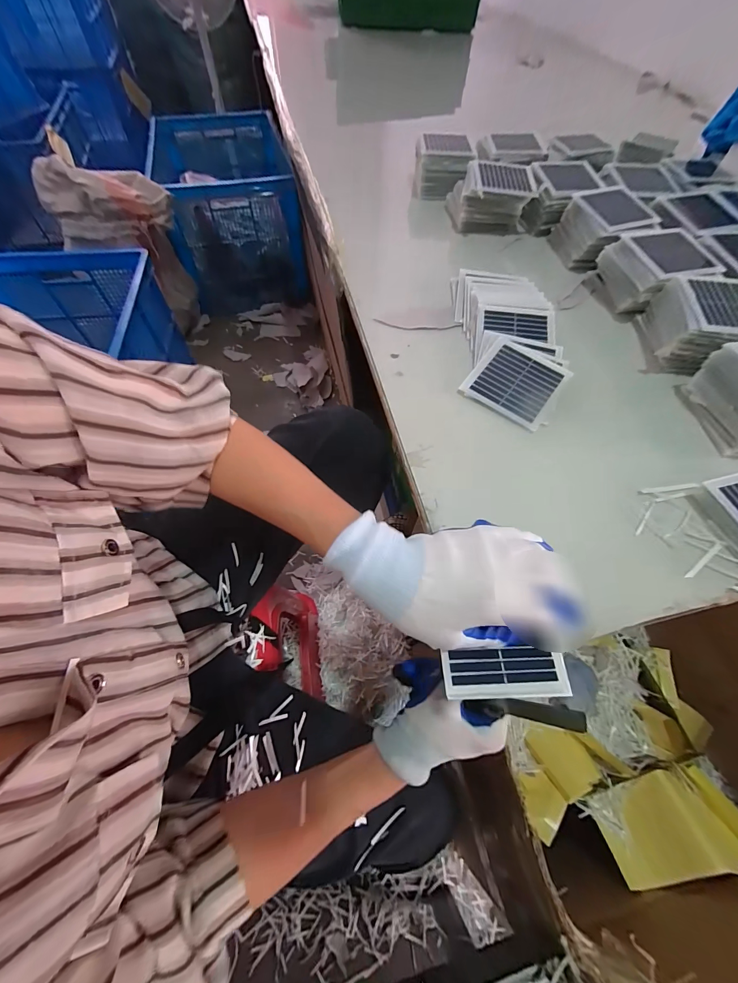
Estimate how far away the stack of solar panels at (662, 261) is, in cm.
45.5
